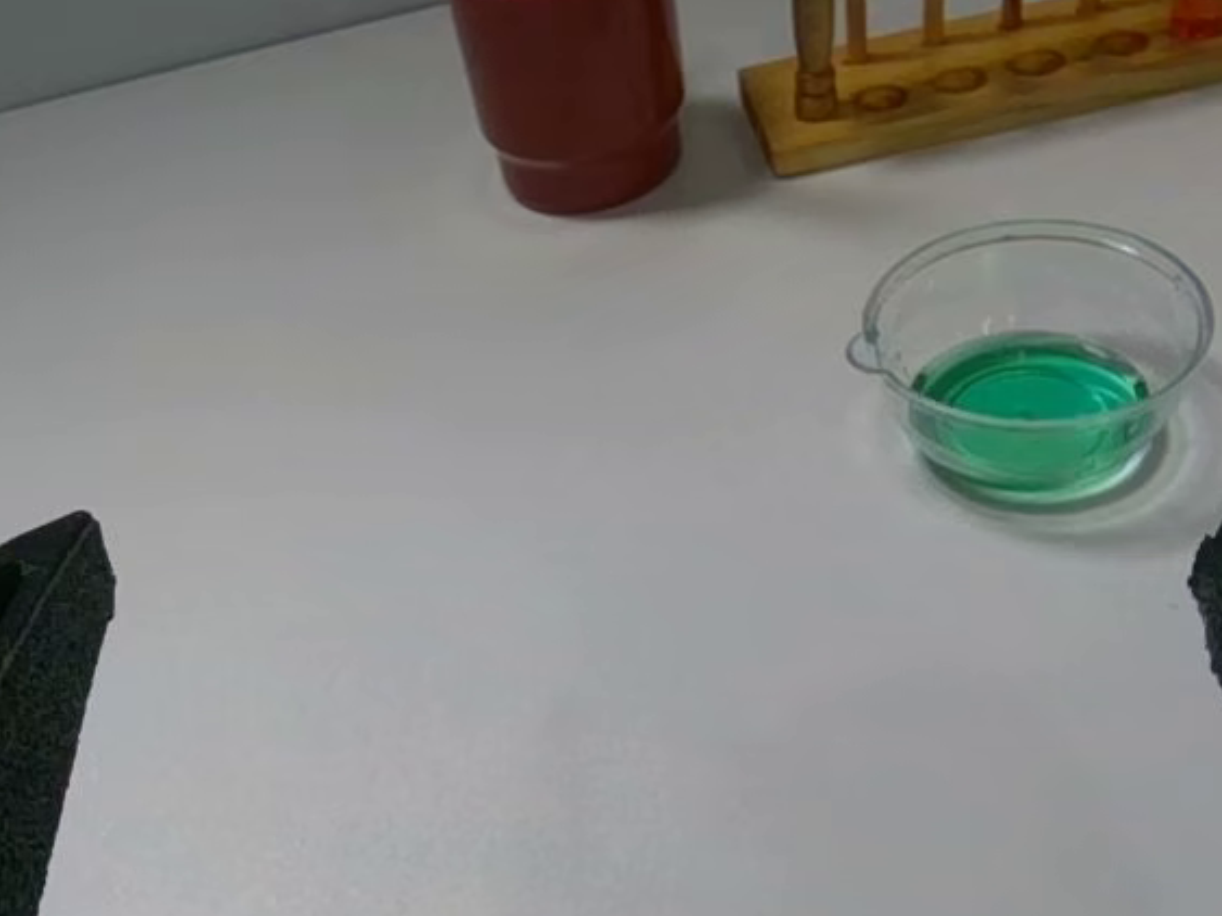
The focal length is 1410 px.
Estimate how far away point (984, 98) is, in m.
0.49
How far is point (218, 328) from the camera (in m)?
0.51
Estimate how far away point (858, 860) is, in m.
0.32
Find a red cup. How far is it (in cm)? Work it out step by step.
Position in the image: (567, 42)
Edge pixels: (464, 66), (676, 45)
Span in pixels = √((676 - 464)² + (66 - 45)²) = 213 px
Real span ≈ 7.4 cm
Distance from the camera = focal length · real span / span in pixels = 1410 · 7.4 / 213 = 49.0 cm
